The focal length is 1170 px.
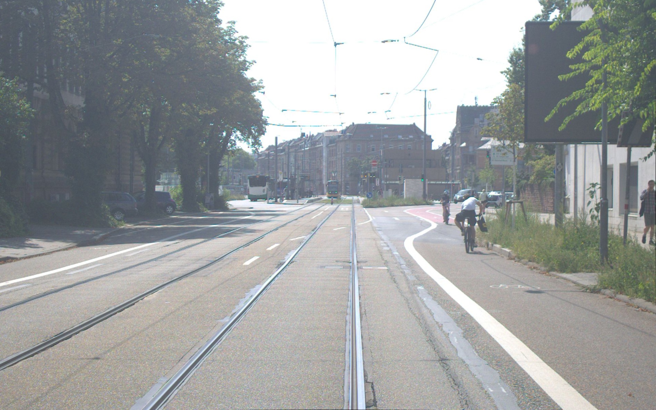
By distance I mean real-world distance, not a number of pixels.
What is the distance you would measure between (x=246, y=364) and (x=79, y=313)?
476 centimetres

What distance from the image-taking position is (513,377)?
969 centimetres

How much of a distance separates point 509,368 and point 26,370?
4182 millimetres

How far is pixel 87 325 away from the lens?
13353 millimetres

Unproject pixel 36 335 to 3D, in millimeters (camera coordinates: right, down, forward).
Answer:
(-3067, 1415, 12399)

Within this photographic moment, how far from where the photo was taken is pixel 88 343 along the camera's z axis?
11.7 metres

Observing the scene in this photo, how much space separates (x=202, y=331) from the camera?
42.2 feet

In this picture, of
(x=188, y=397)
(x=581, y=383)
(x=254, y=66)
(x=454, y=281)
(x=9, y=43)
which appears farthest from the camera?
(x=254, y=66)

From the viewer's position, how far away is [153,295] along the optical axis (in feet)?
55.9

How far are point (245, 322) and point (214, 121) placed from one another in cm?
6536

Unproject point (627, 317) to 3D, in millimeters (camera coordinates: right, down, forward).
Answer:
(3752, 1440, 14549)

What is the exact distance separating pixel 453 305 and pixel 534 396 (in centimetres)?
688

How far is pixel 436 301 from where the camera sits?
1636 cm

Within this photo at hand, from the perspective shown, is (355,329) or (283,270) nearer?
(355,329)

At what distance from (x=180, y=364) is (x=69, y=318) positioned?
3885mm

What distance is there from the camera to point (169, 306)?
1533 cm

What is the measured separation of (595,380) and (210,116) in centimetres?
6028

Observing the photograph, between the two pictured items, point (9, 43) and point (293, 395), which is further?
point (9, 43)

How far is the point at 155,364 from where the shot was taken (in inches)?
412

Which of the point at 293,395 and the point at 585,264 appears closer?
the point at 293,395

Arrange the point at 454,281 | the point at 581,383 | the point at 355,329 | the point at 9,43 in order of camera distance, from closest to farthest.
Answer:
the point at 581,383
the point at 355,329
the point at 454,281
the point at 9,43

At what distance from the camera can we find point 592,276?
21549mm

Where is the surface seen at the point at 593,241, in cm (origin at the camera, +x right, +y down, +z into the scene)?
(579, 87, 2534)
